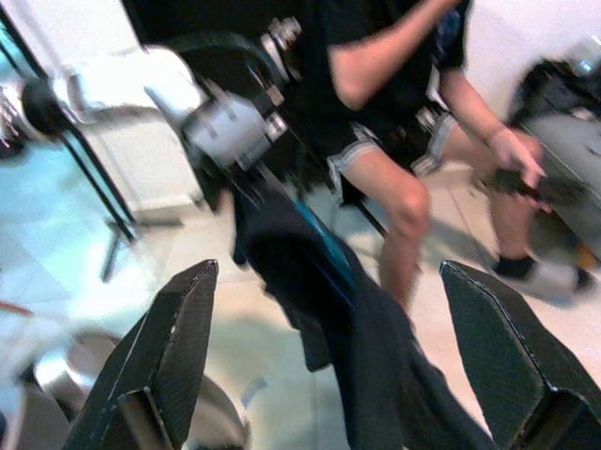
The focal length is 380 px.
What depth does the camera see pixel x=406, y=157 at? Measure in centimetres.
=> 101.8 centimetres
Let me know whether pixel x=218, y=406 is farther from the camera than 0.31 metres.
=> yes
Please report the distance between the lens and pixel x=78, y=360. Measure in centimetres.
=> 40.3 centimetres
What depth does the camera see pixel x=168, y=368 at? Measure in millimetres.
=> 74 millimetres
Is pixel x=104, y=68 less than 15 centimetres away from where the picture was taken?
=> no
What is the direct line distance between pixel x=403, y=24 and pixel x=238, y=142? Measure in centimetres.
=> 59.4 centimetres
